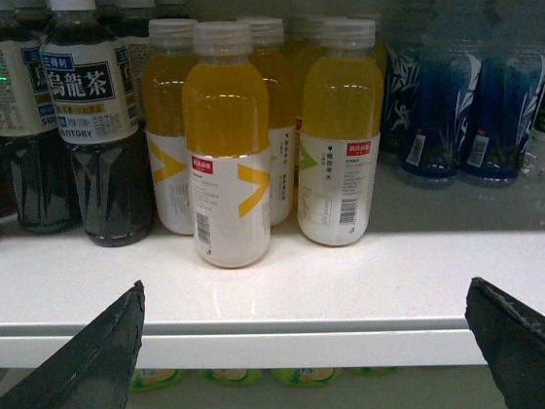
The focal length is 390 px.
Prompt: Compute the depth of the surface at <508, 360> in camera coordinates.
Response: Roughly 8.3 centimeters from the viewpoint.

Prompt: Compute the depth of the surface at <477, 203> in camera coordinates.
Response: Roughly 42.6 centimeters from the viewpoint.

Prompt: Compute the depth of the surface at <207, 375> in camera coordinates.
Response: Roughly 49.4 centimeters from the viewpoint.

